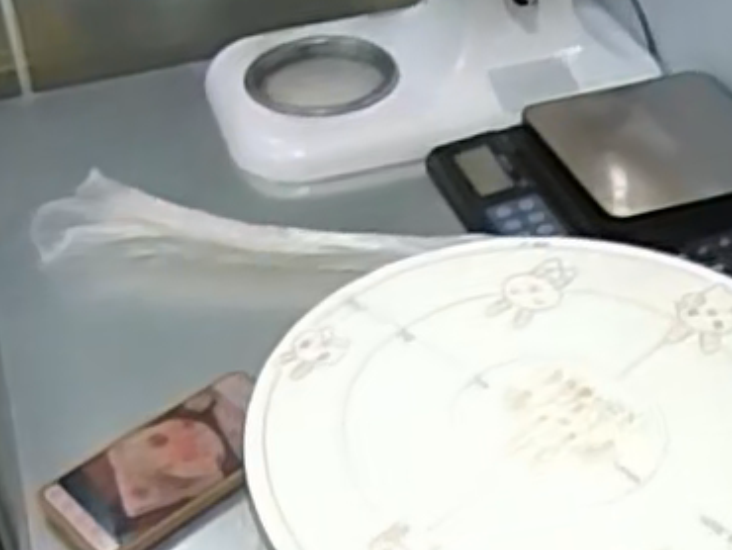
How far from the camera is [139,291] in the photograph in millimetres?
947

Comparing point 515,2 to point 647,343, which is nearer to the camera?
point 647,343

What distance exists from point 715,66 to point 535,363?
51.0 cm

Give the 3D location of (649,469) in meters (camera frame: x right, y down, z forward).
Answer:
(0.128, 0.088, 0.564)

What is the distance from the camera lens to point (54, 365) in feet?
3.148

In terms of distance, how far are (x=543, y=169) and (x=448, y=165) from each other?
0.257 ft

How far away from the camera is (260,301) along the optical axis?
92.8 centimetres

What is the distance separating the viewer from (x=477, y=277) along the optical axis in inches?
26.40

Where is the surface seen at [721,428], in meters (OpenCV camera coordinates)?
(0.164, 0.071, 0.580)

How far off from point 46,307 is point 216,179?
0.195 m

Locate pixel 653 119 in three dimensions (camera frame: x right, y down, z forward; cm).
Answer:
(22.7, -12.3, 99.7)

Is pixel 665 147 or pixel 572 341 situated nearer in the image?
pixel 572 341

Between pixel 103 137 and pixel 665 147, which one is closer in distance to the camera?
pixel 665 147

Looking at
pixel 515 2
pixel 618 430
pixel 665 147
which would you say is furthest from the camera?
pixel 515 2

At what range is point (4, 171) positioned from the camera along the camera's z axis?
43.61 inches

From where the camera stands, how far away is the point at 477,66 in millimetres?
1071

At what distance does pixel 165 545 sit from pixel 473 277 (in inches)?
9.39

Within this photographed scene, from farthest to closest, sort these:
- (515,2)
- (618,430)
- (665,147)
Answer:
(515,2), (665,147), (618,430)

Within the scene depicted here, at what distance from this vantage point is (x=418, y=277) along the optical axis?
2.215 ft

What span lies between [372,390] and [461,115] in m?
0.473

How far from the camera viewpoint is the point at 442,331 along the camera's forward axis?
2.109 feet

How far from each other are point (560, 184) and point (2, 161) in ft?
1.677

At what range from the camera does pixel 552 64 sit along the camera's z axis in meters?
1.050
